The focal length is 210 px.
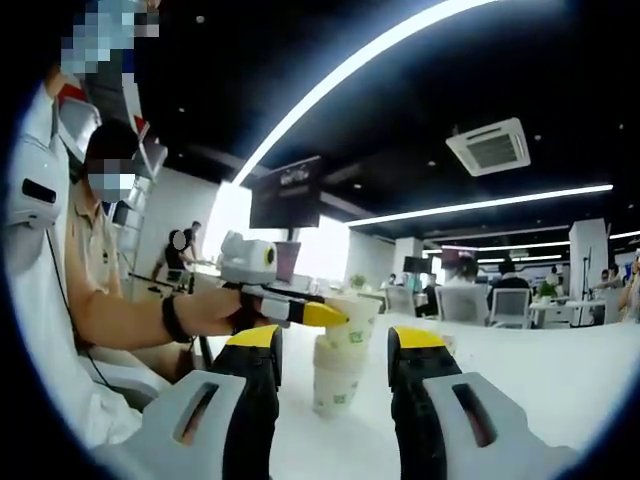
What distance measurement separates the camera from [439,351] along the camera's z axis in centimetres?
7.7

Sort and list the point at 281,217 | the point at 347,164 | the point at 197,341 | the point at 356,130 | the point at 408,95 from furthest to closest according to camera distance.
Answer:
1. the point at 347,164
2. the point at 356,130
3. the point at 408,95
4. the point at 281,217
5. the point at 197,341

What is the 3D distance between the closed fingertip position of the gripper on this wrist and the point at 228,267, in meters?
0.215

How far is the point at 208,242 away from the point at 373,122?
4.261 metres

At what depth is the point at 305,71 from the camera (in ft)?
5.891

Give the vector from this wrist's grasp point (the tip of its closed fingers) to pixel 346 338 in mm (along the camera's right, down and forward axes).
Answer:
(6, 67, 96)

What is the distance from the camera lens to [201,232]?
4244mm

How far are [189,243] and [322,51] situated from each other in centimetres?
406.0

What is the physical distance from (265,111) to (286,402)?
10.096 ft

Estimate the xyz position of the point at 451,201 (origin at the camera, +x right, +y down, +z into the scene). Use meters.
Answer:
(2.416, -0.637, 3.758)

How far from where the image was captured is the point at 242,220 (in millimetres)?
4843

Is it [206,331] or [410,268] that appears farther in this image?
[410,268]

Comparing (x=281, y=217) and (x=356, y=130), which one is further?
(x=356, y=130)

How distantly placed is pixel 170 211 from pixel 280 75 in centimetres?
388.0

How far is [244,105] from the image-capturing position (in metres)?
2.351

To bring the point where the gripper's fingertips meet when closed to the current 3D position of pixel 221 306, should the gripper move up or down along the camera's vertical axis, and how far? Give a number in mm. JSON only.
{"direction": "down", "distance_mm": 47}

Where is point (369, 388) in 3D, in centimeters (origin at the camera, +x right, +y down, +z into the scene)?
(7.1, 29.0, 31.3)

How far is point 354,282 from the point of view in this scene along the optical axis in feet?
15.658

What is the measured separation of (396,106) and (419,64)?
66.0 cm

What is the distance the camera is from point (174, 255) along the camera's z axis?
3.040 metres

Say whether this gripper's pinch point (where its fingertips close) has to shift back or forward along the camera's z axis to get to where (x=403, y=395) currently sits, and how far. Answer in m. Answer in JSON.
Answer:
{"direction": "back", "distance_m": 0.069}

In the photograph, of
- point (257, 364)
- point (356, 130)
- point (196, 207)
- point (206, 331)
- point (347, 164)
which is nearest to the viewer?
point (257, 364)

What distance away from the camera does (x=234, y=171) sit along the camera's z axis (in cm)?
419.9

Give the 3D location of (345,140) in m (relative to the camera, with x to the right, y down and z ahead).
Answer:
(0.205, -1.356, 2.896)

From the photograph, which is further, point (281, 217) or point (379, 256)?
point (379, 256)

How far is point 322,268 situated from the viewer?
19.108 feet

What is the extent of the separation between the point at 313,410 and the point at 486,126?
2.572 m
